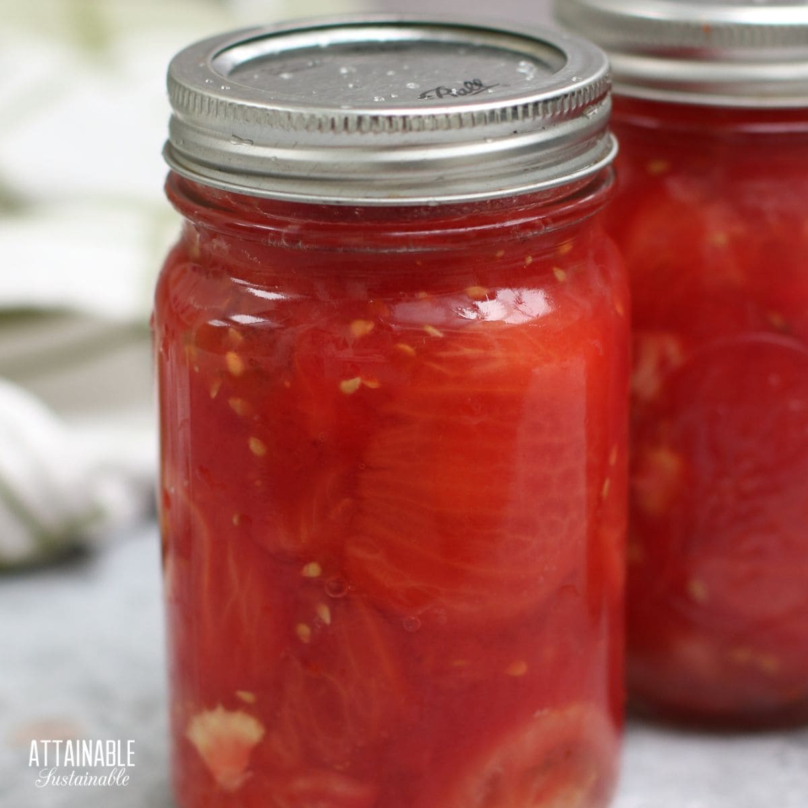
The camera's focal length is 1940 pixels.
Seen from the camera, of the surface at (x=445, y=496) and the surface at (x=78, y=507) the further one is the surface at (x=78, y=507).
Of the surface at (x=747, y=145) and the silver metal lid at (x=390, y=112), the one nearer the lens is the silver metal lid at (x=390, y=112).
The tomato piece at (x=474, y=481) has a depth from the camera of 0.325 m.
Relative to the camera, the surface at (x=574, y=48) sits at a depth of 0.342 m.
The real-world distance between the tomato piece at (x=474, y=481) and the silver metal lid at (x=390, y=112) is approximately 0.064 m.
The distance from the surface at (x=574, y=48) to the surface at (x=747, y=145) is 0.040 m.
